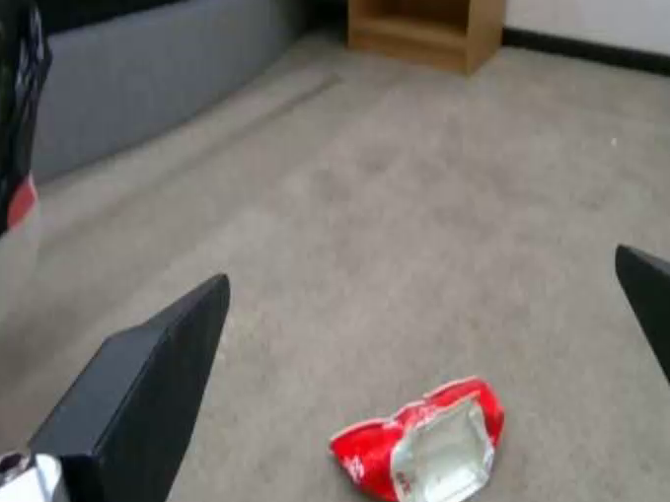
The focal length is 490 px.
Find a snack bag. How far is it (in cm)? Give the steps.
Pixel: (426, 457)
Opposite edges: (359, 488), (502, 425)
Size in pixels = √((502 − 359)² + (488 − 425)²) = 156 px
True size ≈ 14.5 cm
Depth = focal length × true size / size in pixels = 490 × 14.5 / 156 = 45.5 cm
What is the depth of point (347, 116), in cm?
113.1
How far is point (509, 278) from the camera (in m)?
0.705
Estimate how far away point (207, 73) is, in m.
1.118
